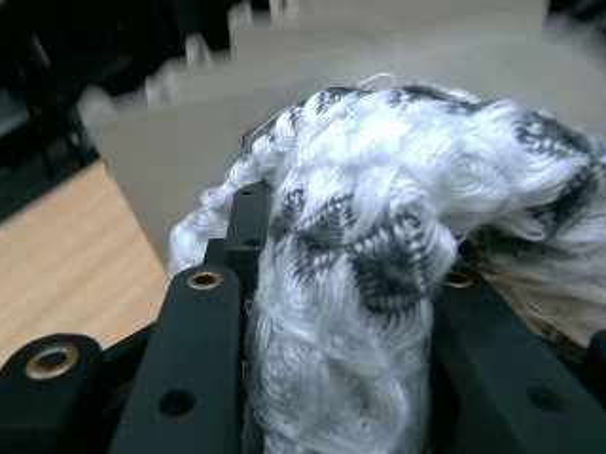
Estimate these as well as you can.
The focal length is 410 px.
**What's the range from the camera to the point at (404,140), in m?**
Roughly 0.071 m from the viewpoint.

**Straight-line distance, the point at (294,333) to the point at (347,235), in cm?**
That's roughly 1.8 cm.

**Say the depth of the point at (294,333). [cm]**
Somewhere near 6.6 cm.

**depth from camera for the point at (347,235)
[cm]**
I'd say 6.5 cm.

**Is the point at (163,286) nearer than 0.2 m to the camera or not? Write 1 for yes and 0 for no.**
0

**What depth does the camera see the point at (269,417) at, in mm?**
It's about 67 mm away.

